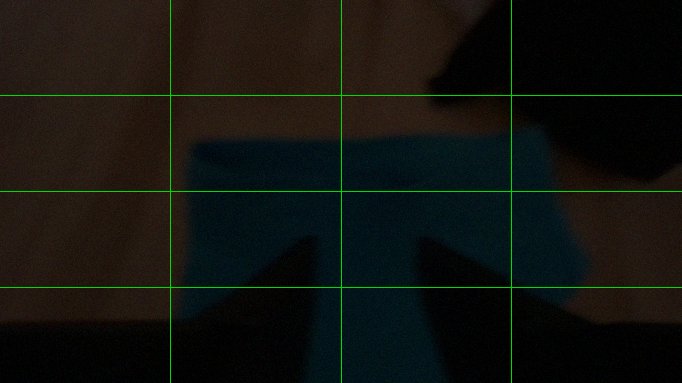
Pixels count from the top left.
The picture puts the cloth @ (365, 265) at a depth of 0.196 m.
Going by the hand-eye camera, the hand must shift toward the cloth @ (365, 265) down.
